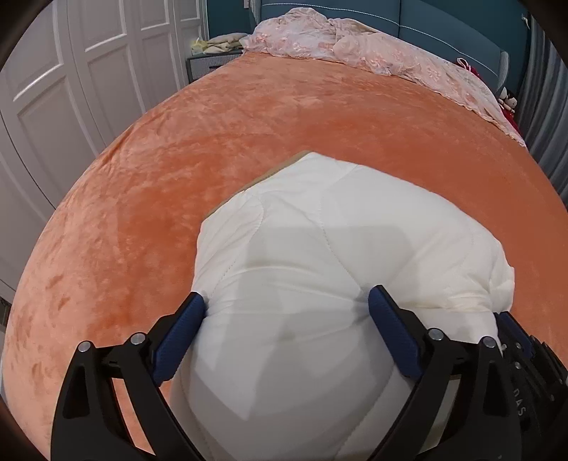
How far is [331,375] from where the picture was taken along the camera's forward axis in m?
0.08

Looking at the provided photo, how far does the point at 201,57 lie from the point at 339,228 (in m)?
1.58

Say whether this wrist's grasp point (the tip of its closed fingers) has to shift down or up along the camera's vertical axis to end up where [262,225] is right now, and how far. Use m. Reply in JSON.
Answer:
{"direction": "up", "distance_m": 0.038}

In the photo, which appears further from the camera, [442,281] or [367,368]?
[442,281]

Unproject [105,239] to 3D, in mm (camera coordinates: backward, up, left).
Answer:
(-183, -10, 199)

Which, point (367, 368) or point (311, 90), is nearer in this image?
point (367, 368)

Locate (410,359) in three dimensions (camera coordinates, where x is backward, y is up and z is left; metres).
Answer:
(-0.061, -0.049, -0.047)

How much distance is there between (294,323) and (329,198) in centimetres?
8.2

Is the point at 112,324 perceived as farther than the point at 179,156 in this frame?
No

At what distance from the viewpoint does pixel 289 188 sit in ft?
0.49

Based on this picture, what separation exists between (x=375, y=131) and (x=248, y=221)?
1.060 ft

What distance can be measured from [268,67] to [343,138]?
536mm

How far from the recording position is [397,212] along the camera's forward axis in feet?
0.42

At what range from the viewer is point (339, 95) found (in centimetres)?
44.0

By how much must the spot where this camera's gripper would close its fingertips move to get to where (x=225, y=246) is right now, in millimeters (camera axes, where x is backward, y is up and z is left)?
(-1, 25, 36)

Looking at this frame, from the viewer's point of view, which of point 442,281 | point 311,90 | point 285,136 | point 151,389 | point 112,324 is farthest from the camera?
point 311,90

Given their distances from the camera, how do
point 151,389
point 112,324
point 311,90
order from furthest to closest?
1. point 311,90
2. point 112,324
3. point 151,389

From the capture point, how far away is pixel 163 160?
0.26 m

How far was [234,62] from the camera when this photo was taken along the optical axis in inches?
25.98

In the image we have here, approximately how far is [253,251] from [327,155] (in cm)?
20.9

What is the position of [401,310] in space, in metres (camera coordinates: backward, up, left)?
(-0.083, -0.036, -0.053)

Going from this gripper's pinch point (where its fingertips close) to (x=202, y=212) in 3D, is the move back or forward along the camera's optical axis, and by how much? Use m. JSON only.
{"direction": "forward", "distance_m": 0.081}

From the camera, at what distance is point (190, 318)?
0.09 meters

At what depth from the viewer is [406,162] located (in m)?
0.29

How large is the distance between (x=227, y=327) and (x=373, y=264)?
8.7cm

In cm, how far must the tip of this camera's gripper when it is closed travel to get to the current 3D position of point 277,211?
4.7

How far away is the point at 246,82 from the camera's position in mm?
473
